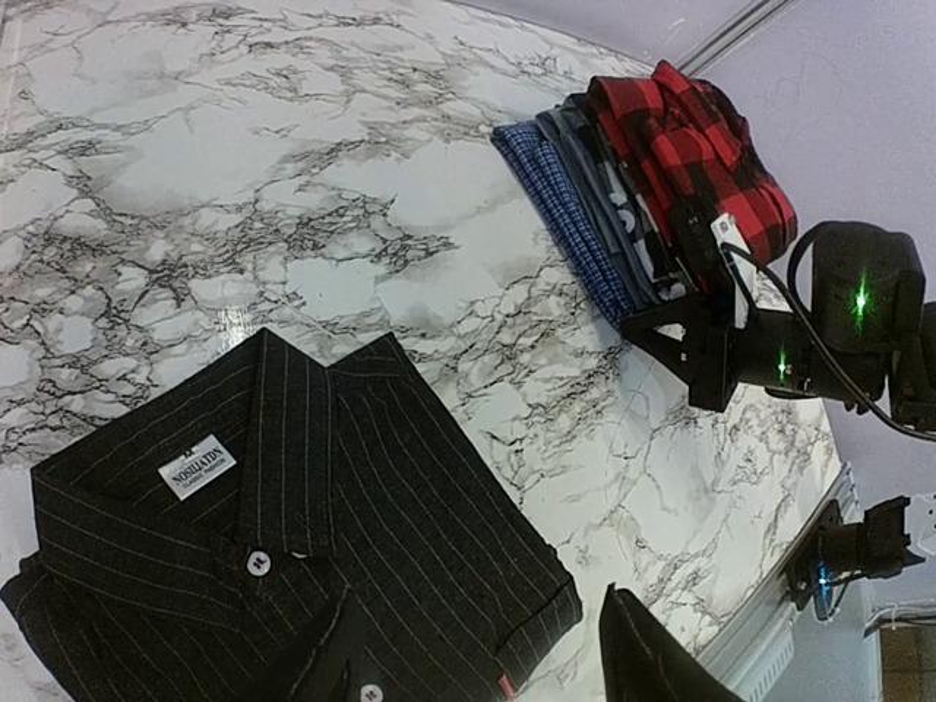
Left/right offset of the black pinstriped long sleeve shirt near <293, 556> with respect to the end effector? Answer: 86 mm to the left, more or less.
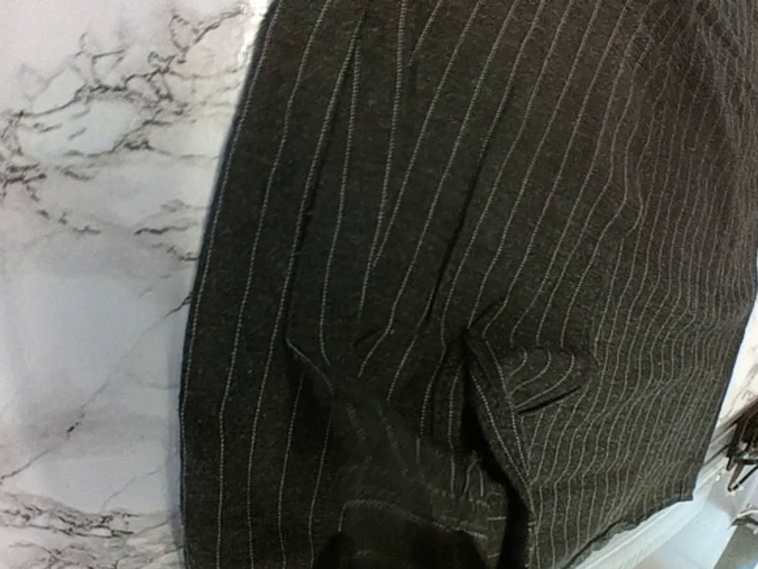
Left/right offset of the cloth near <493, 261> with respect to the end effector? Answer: 30 mm to the right, more or less.
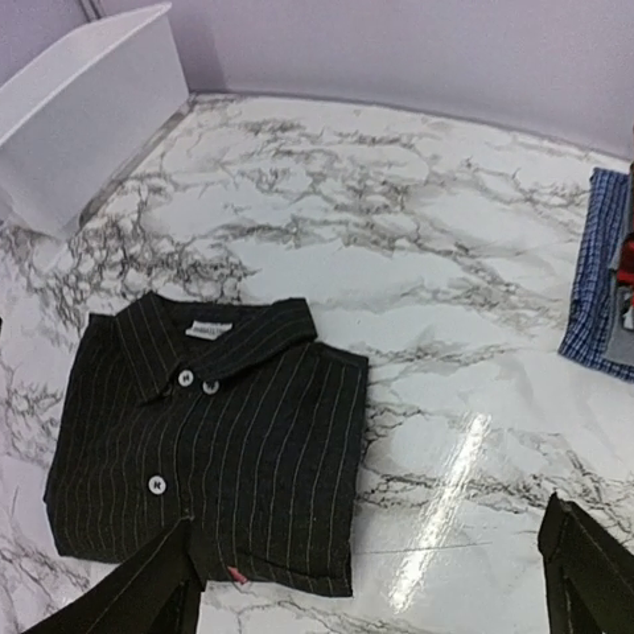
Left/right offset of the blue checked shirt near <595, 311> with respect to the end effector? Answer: 172 mm to the right, more or less.
